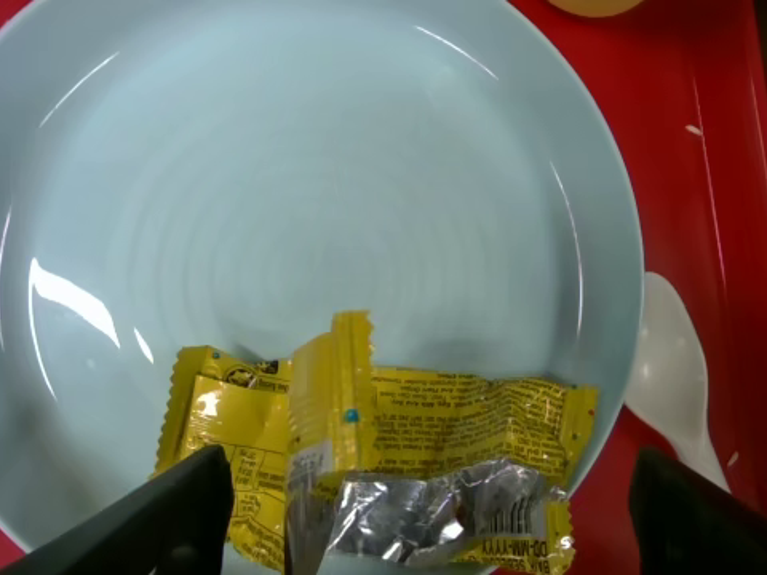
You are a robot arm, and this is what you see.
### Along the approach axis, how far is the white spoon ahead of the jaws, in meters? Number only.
0.061

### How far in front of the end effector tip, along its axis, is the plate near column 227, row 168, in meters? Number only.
0.078

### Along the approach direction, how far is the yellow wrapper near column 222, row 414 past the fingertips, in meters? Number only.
0.032

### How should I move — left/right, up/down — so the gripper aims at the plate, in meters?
0.059 left and 0.038 up

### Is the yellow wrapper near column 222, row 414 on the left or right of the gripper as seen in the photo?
left

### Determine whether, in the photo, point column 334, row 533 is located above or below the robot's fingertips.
below

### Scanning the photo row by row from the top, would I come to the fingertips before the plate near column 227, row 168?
no

